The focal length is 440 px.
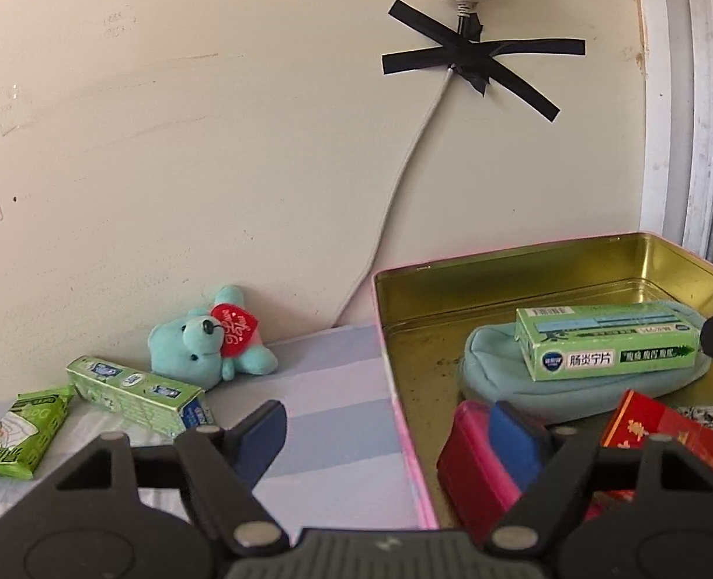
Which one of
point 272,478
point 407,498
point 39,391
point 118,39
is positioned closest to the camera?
point 407,498

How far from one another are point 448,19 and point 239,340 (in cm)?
35.2

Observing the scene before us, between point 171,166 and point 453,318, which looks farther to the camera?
point 453,318

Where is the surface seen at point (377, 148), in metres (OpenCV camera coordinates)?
(0.018, -0.130, 0.388)

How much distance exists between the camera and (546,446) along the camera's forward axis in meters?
0.101

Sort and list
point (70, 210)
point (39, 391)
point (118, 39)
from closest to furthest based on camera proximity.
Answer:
point (118, 39), point (70, 210), point (39, 391)

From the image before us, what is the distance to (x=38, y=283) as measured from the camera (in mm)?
361

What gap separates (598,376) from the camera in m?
0.249

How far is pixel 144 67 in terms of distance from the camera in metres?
0.311

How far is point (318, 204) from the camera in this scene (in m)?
0.398

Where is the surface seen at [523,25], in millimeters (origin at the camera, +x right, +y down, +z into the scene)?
(163, -270, 359)

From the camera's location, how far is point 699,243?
0.428 metres

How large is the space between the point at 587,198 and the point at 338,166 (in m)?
0.295

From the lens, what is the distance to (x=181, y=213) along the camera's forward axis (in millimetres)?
373

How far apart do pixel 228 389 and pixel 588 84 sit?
490 mm

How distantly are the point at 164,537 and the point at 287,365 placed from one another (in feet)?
1.128

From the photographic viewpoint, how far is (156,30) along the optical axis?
11.80 inches

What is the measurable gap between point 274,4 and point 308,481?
37.5 centimetres

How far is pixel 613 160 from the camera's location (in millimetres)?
442

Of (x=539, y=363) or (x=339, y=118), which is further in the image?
(x=339, y=118)

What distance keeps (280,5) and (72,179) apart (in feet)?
0.793

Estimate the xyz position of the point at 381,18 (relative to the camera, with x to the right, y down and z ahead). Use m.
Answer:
(0.018, -0.244, 0.337)

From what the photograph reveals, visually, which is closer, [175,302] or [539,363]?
[539,363]
